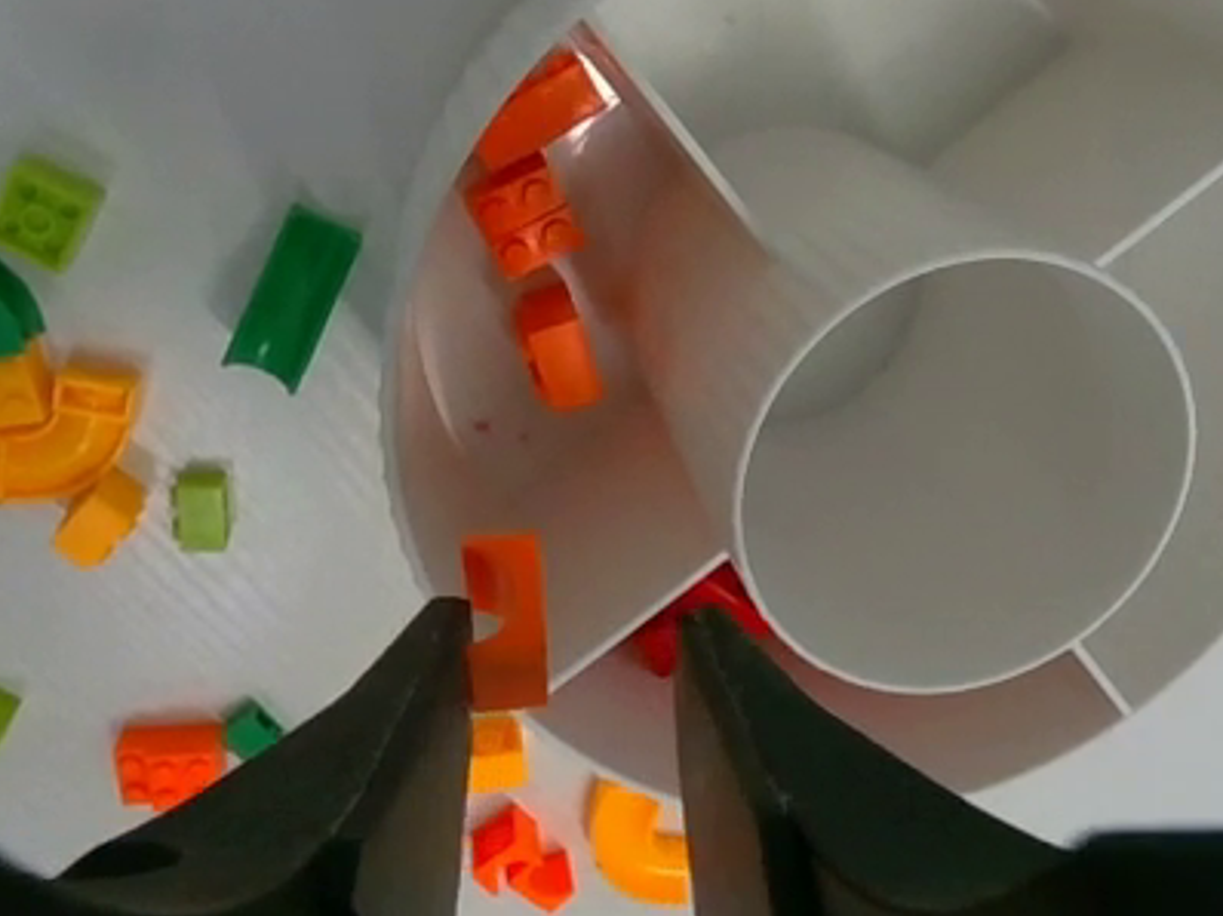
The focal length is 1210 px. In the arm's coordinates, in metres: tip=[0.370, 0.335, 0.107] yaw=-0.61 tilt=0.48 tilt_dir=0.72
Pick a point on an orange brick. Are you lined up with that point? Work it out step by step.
Orange brick: at (514, 616)
Where the gripper would land: (521, 400)
Error right in the picture ≈ -0.008 m
Error up in the picture ≈ 0.003 m
Picture right, in the arm's axes = (cos(yaw), sin(yaw)) = (cos(-0.61), sin(-0.61)) = (0.820, -0.573)
Picture up, in the arm's axes = (-sin(yaw), cos(yaw)) = (0.573, 0.820)
Move = error right × picture right + error up × picture up = -0.008 × (0.820, -0.573) + 0.003 × (0.573, 0.820) = (-0.005, 0.007) m
New position = tip + move = (0.370, 0.335) + (-0.005, 0.007) = (0.365, 0.342) m
Length of the move = √((-0.005)² + 0.007²) = 0.009 m
Lined up (within 0.02 m)? 0.009 < 0.02, so yes
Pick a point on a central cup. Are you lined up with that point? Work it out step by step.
Central cup: at (972, 471)
Where the gripper would land: (521, 400)
Error right in the picture ≈ 0.072 m
Error up in the picture ≈ -0.005 m
Picture right, in the arm's axes = (cos(yaw), sin(yaw)) = (cos(-0.61), sin(-0.61)) = (0.820, -0.573)
Picture up, in the arm's axes = (-sin(yaw), cos(yaw)) = (0.573, 0.820)
Move = error right × picture right + error up × picture up = 0.072 × (0.820, -0.573) + (-0.005) × (0.573, 0.820) = (0.056, -0.045) m
New position = tip + move = (0.370, 0.335) + (0.056, -0.045) = (0.426, 0.290) m
Length of the move = √(0.056² + (-0.045)²) = 0.072 m
Lined up (within 0.02 m)? 0.072 ≥ 0.02, so no
